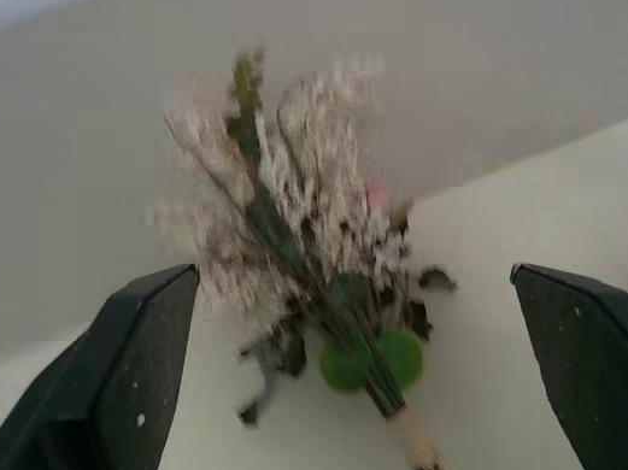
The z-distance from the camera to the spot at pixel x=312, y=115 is 245 mm.
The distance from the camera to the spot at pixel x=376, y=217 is 242 mm.
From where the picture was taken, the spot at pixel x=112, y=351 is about 66 mm away.
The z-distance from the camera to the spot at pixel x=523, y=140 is 309 mm.
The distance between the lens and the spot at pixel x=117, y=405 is 64 mm.
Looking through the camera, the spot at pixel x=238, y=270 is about 240 mm away.
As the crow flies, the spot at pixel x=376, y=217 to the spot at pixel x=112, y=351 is 188 mm.
